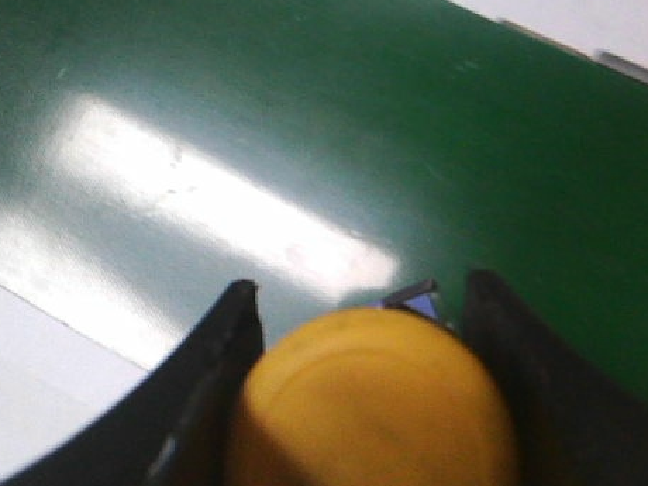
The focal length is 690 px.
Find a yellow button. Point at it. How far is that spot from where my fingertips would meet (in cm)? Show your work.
Where the fingertips would meet: at (375, 331), depth ≈ 11.7 cm
Yellow button: at (369, 403), depth ≈ 8.6 cm
Ahead = object depth − fingertip depth = 8.6 − 11.7 = -3.1 cm
Right of the fingertips ≈ -0.1 cm
Down from the fingertips ≈ 0.0 cm
Total distance = √(ahead² + right² + down²) = √((-3.1)² + (-0.1)² + 0.0²) = 3.1 cm
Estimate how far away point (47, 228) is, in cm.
21.9
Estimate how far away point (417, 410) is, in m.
0.085
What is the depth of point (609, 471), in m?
0.063
